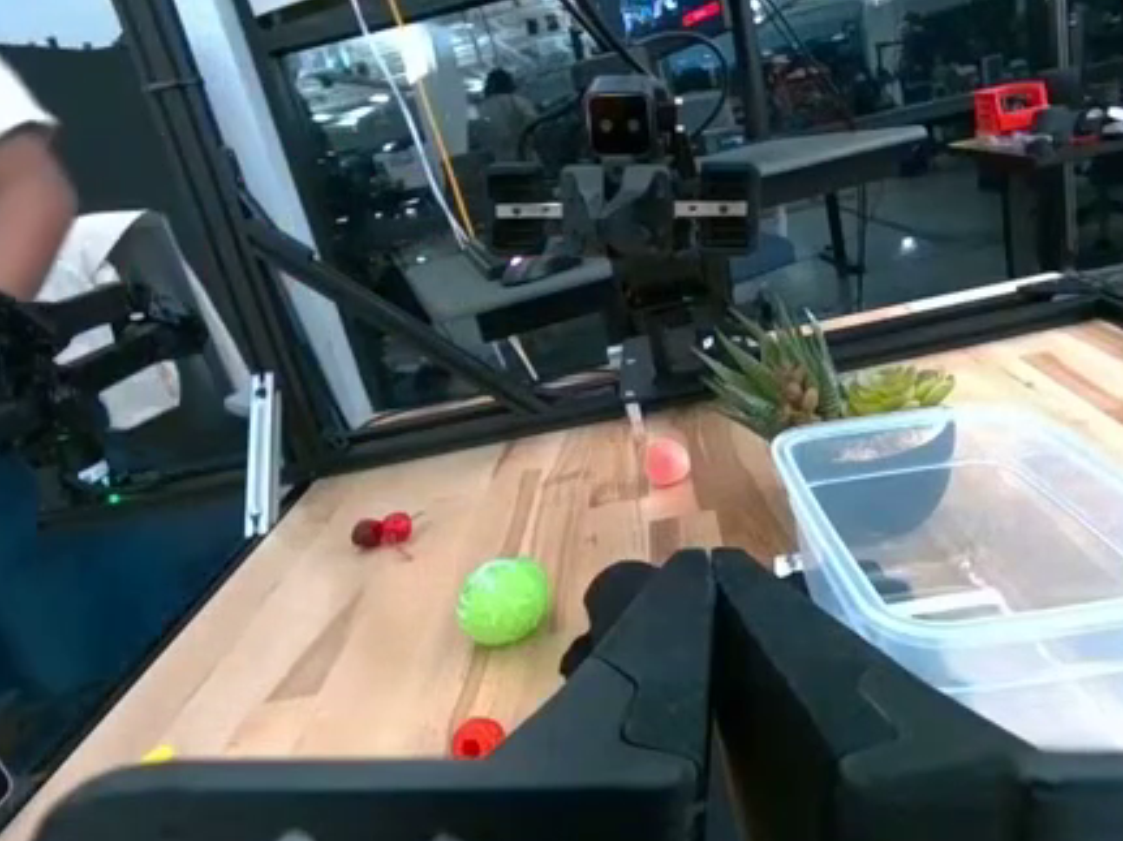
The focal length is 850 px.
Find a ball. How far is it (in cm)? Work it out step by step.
Location: (506, 584)
Edge pixels: (459, 601), (548, 601)
Size in pixels = 548 − 459 = 89 px
Physical size ≈ 4.7 cm
Depth = focal length × physical size / size in pixels = 850 × 4.7 / 89 = 44.9 cm
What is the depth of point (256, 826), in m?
0.035
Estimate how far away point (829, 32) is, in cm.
304.0
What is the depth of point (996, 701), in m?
0.257
